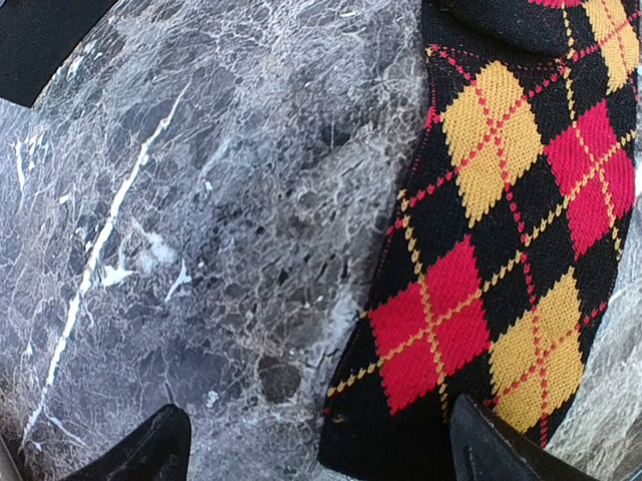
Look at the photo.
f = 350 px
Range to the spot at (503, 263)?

8.8 cm

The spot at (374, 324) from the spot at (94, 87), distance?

17.5 cm

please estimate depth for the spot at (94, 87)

14.3 cm

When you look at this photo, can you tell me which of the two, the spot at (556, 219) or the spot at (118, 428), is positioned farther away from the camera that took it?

the spot at (118, 428)

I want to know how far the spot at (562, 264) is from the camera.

8.3 cm

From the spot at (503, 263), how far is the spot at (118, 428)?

17.1 cm

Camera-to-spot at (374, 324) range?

9.7 cm

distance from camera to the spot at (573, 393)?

8.0 cm

